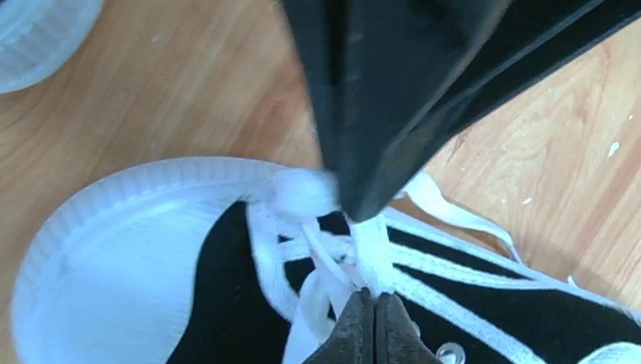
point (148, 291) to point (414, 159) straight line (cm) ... 9
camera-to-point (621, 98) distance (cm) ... 24
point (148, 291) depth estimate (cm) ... 17
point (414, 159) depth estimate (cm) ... 12
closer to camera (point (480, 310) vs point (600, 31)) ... point (600, 31)
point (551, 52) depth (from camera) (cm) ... 11
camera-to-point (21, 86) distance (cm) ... 18
